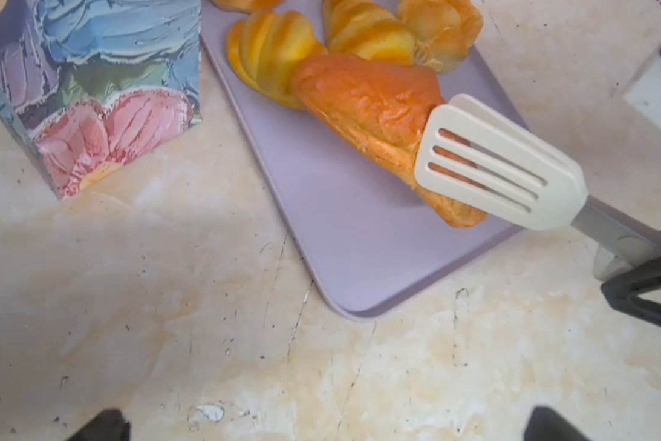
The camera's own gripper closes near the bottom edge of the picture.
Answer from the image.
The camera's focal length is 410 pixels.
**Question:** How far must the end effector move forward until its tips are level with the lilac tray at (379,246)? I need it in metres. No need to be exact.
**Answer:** 0.21 m

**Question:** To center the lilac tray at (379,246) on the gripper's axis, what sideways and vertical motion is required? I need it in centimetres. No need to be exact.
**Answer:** right: 5 cm, then down: 9 cm

